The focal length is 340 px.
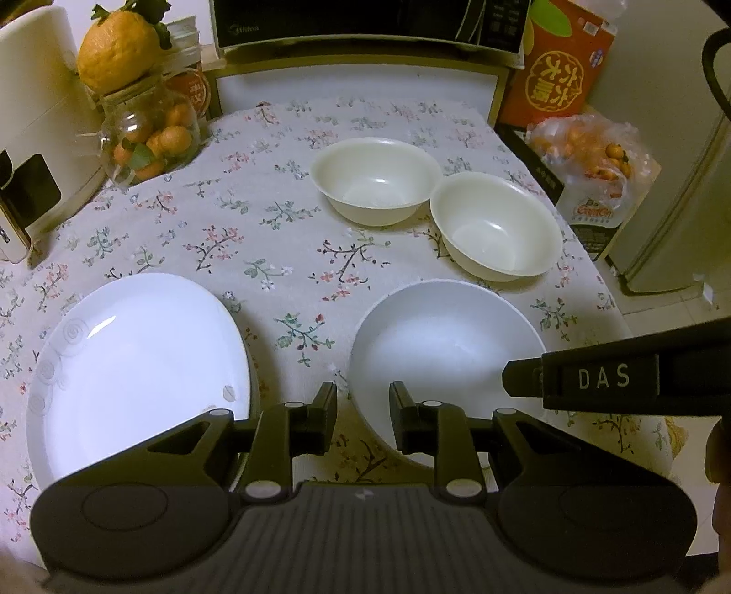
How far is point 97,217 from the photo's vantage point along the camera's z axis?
0.285m

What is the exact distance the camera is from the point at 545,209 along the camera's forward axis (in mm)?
259

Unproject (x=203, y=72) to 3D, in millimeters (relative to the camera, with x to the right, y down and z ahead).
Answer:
(-241, -359, 378)

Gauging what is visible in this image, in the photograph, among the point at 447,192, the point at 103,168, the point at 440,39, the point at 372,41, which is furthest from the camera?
the point at 372,41

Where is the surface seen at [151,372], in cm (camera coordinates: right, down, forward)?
(-13.5, 4.0, 18.4)

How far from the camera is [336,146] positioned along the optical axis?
29.6 centimetres

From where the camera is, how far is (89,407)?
0.545ft

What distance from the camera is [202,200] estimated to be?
0.303 meters

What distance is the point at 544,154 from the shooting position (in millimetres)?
539

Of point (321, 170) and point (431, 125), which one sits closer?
point (321, 170)

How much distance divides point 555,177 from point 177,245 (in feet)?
2.052

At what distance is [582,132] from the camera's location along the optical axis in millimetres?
531

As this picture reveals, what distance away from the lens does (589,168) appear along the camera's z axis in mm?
489

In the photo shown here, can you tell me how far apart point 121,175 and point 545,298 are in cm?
48.7

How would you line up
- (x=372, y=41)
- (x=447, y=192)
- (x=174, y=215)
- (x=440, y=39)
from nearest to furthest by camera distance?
1. (x=447, y=192)
2. (x=174, y=215)
3. (x=440, y=39)
4. (x=372, y=41)

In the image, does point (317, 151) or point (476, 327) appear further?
point (317, 151)

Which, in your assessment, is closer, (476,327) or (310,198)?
(476,327)

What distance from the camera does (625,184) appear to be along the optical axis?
41.6 centimetres

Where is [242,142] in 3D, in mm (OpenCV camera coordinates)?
(-151, -211, 373)

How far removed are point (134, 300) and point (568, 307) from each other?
33.5 centimetres

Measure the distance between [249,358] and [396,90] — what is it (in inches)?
19.39

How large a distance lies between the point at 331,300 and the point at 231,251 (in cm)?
10.0

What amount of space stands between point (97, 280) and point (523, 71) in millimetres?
797
